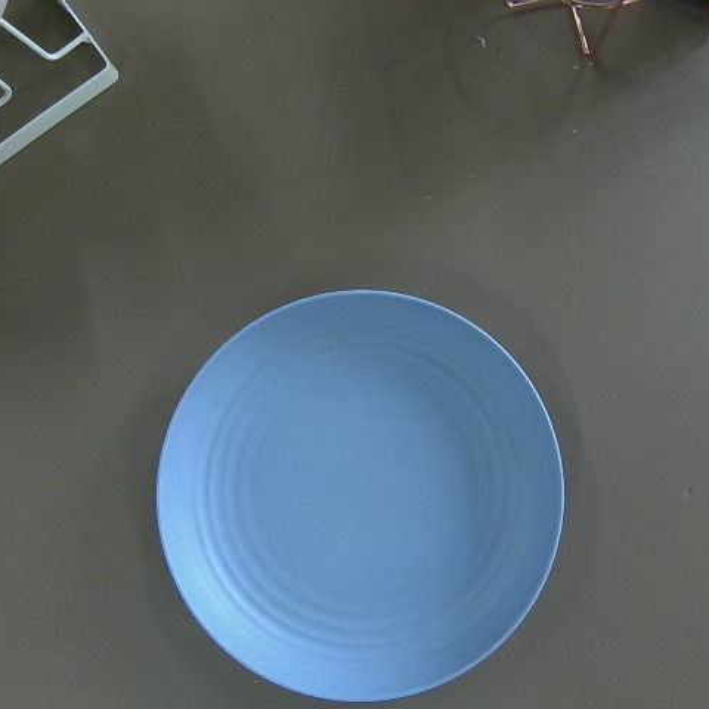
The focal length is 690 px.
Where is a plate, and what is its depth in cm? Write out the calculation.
Position in the image: (362, 476)
Edges: (157, 505), (561, 485)
Size in the image = √((561 - 157)² + (505 - 485)²) = 404 px
Actual size ≈ 22.9 cm
Depth = focal length × actual size / size in the image = 690 × 22.9 / 404 = 39.1 cm
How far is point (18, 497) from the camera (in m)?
0.408
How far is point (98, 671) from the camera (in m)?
0.399
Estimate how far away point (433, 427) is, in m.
0.410
